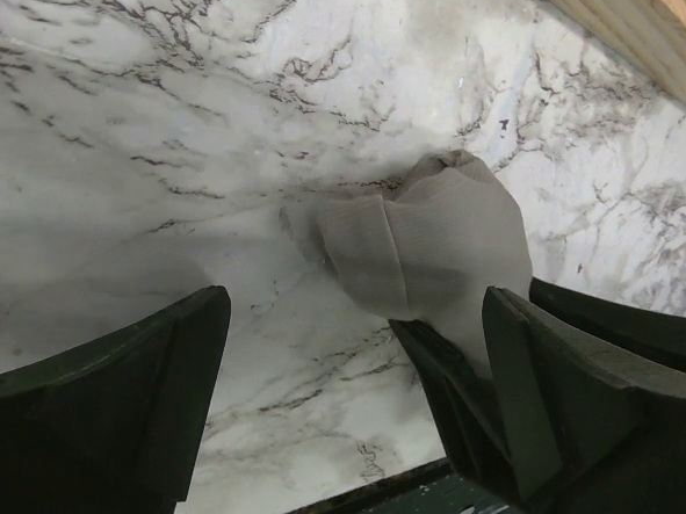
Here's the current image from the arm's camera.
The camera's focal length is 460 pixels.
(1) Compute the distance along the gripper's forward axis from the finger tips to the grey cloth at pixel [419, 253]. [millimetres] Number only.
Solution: 19
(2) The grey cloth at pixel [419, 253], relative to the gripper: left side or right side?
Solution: right
